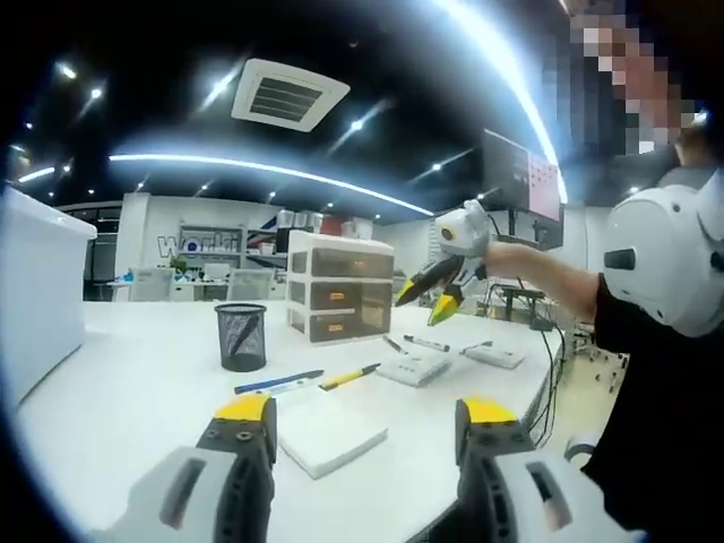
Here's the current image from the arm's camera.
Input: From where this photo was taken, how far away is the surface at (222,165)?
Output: 325.0 cm.
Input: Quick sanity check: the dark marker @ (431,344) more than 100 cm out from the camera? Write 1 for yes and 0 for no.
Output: 0
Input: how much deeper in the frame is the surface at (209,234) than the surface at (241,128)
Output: 200.7 cm.
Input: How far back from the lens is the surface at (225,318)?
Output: 31.2 cm.
